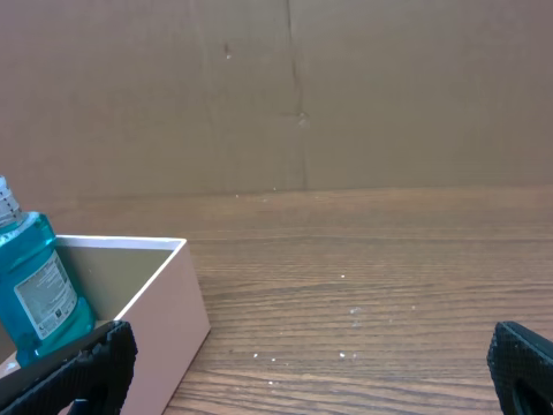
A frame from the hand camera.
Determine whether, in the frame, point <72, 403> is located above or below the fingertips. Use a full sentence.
In the frame, point <72, 403> is below the fingertips.
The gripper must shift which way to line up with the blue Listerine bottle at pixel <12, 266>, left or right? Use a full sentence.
From the hand's current position, the blue Listerine bottle at pixel <12, 266> is to the left.
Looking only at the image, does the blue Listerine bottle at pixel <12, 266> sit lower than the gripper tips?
No.
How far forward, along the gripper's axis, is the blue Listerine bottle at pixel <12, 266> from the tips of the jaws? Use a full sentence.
Along where the gripper points, the separation between its tips and the blue Listerine bottle at pixel <12, 266> is 16.6 cm.
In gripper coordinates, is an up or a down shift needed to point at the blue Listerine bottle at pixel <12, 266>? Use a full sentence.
In the gripper frame, pointing straight at the blue Listerine bottle at pixel <12, 266> requires the gripper to move down.
